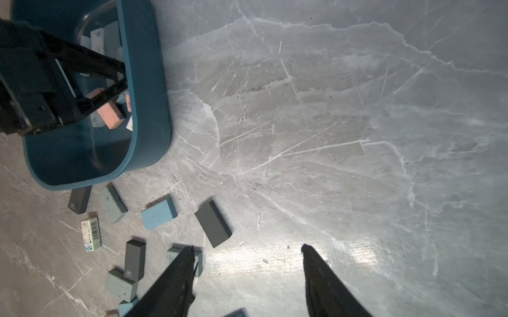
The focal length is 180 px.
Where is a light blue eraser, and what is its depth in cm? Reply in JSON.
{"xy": [161, 213], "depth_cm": 22.4}
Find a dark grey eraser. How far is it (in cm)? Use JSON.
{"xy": [80, 194], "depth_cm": 26.1}
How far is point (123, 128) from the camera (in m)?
0.247
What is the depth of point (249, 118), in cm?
20.4
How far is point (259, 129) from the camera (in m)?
0.201
